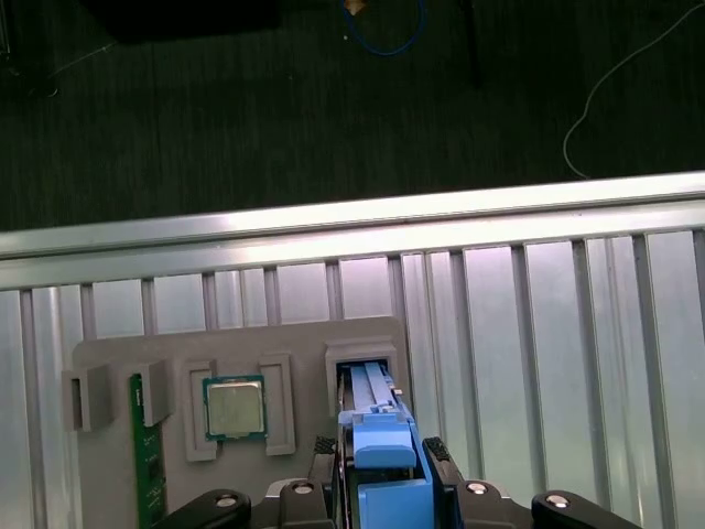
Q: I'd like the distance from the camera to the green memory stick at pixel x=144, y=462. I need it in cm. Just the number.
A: 24.7
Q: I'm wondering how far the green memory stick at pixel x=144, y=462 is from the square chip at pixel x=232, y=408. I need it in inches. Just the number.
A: 2.2
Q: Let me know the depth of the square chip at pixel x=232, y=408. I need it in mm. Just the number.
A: 255
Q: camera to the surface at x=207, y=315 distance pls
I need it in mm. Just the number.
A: 275
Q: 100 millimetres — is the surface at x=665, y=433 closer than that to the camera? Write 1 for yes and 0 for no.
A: 0
